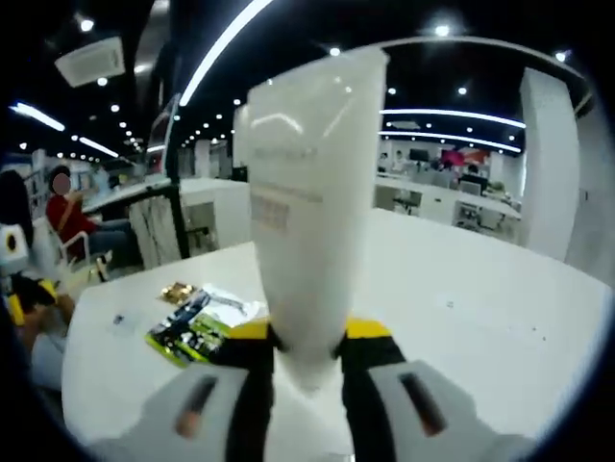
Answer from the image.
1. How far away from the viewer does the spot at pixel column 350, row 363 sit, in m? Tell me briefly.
It's 0.07 metres away.
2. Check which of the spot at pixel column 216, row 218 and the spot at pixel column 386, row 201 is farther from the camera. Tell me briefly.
The more distant is the spot at pixel column 386, row 201.
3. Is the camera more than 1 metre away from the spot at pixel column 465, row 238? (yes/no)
no
